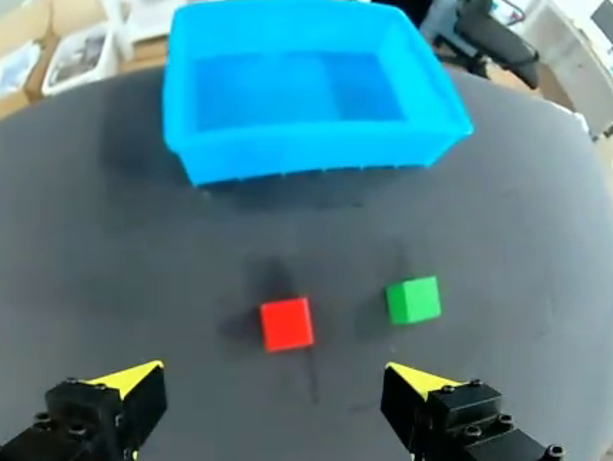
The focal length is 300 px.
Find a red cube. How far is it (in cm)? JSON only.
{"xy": [288, 323], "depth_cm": 18.9}
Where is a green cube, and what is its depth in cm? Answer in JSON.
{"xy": [414, 300], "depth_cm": 19.8}
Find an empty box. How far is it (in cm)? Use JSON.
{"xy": [305, 150], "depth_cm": 20.5}
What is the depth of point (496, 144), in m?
0.274
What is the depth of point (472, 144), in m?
0.269
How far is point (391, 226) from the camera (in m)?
0.239
